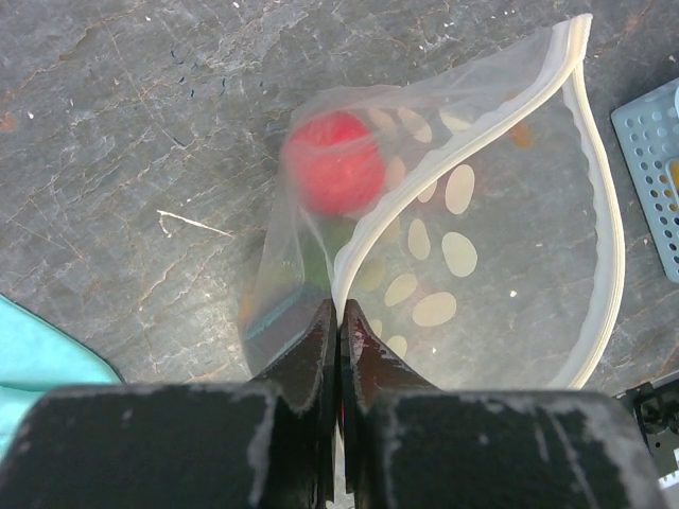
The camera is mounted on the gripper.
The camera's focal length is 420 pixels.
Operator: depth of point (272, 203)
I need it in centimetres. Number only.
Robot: 36.7
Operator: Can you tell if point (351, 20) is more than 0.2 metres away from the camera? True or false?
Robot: true
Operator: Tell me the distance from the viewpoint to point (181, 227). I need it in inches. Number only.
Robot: 14.1
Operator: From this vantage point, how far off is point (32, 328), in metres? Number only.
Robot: 0.343
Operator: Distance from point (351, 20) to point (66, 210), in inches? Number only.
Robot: 11.5
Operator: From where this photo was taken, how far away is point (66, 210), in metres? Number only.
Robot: 0.342
